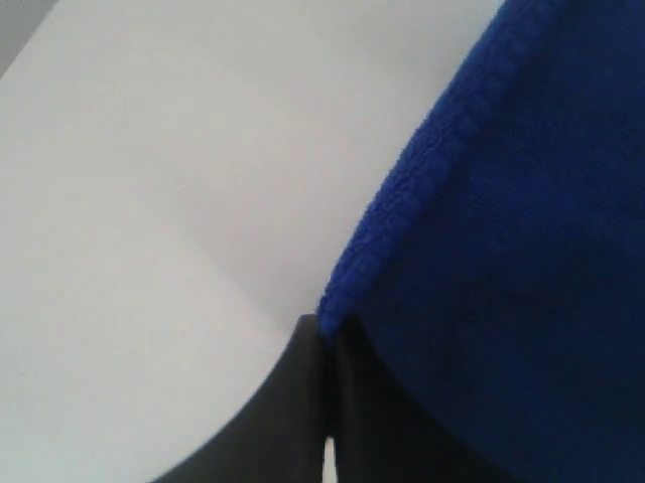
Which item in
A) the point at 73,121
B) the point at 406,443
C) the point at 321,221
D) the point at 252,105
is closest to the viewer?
the point at 406,443

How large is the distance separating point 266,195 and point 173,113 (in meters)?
0.075

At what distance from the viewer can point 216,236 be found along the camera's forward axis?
208 millimetres

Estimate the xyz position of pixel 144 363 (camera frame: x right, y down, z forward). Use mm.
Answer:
(-71, 59, 202)

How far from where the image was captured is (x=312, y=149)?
0.202 meters

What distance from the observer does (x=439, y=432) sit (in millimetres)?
71

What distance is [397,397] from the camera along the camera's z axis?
80 millimetres

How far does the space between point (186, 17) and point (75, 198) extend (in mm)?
110

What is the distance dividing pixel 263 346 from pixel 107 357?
0.247 feet

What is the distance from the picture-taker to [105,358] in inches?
8.31

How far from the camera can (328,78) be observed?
8.26 inches

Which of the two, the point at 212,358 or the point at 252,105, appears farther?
the point at 252,105

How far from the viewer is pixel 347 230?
0.183 metres

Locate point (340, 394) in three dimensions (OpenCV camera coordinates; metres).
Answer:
(0.003, 0.031, 0.087)

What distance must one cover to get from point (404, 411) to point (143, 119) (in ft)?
0.709

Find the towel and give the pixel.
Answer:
[524,253]

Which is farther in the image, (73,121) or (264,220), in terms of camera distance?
(73,121)

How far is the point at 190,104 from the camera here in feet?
0.785
